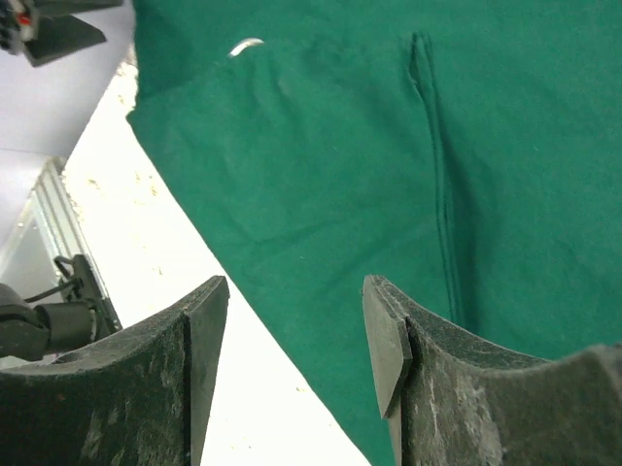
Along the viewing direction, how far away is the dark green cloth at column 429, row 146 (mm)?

236 mm

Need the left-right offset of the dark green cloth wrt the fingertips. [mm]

Right 80 mm

